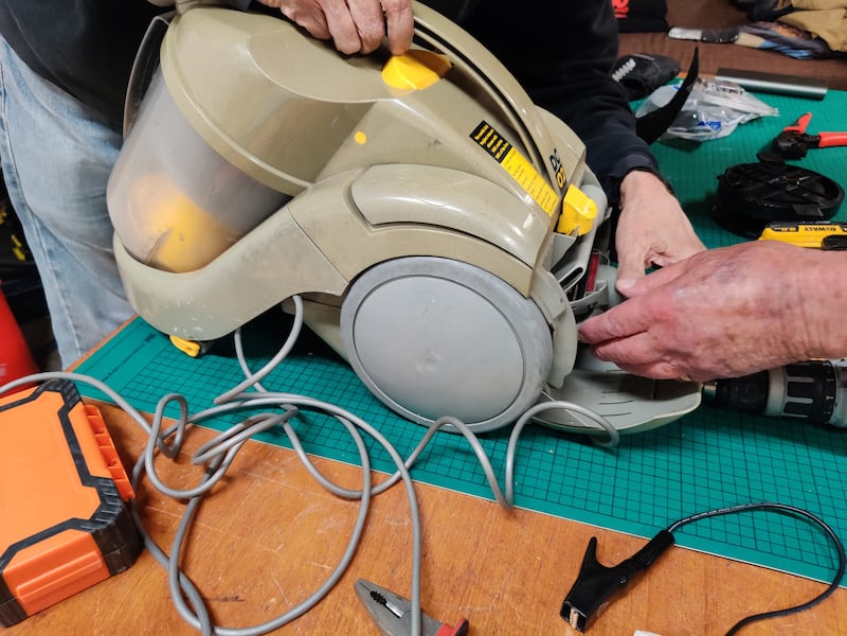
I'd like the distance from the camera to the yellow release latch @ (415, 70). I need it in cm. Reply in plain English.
The range from the camera to the yellow release latch @ (415, 70) is 61.3 cm.
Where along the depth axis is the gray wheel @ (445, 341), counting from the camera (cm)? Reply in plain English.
Measured from the camera, the gray wheel @ (445, 341) is 62.8 cm away.
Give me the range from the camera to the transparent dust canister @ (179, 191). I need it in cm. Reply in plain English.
From where the picture was taken, the transparent dust canister @ (179, 191) is about 66.8 cm away.
